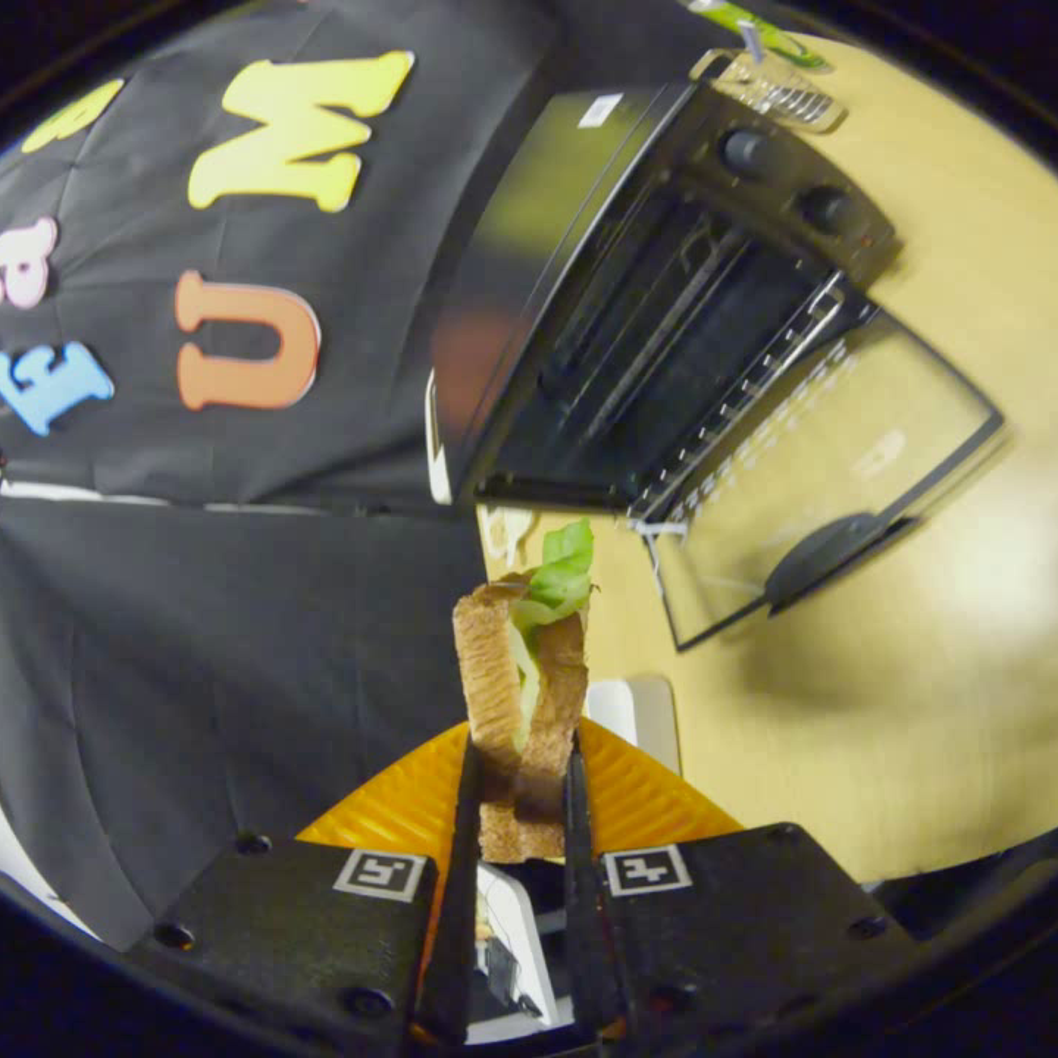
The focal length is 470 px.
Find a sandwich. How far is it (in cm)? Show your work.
Pixel: (544, 688)
Edges: (463, 688), (585, 693)
Apparent size = √((585 - 463)² + (693 - 688)²) = 122 px
True size ≈ 3.4 cm
Distance from the camera = focal length · true size / apparent size = 470 · 3.4 / 122 = 13.1 cm
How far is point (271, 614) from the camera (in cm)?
83.1
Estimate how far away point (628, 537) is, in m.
0.468
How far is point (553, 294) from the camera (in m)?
0.207
